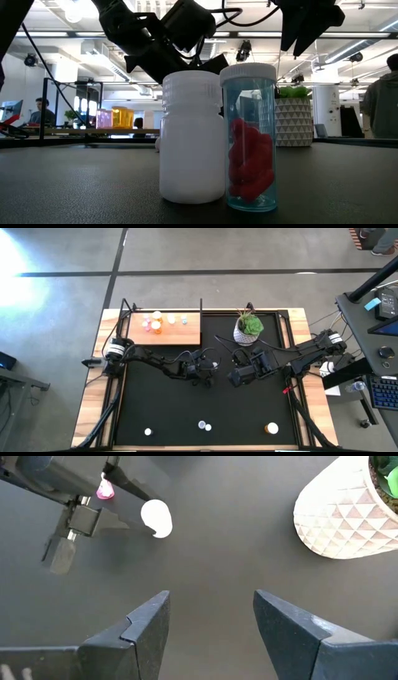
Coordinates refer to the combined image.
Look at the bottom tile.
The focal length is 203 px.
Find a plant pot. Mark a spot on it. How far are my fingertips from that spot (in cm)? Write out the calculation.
Where the fingertips would meet: at (218, 602), depth: about 10.9 cm
Plant pot: at (342, 512), depth: about 21.7 cm
Forward = object depth - fingertip depth = 21.7 - 10.9 = 10.8 cm
Right of the fingertips: about 14.5 cm
Down from the fingertips: about -7.9 cm
Straight-line distance = sqrt(forward^2 + right^2 + down^2) = sqrt(10.8^2 + 14.5^2 + (-7.9)^2) = 19.7 cm
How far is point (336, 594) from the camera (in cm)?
29.7
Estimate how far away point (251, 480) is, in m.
0.312
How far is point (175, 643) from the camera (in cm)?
27.2
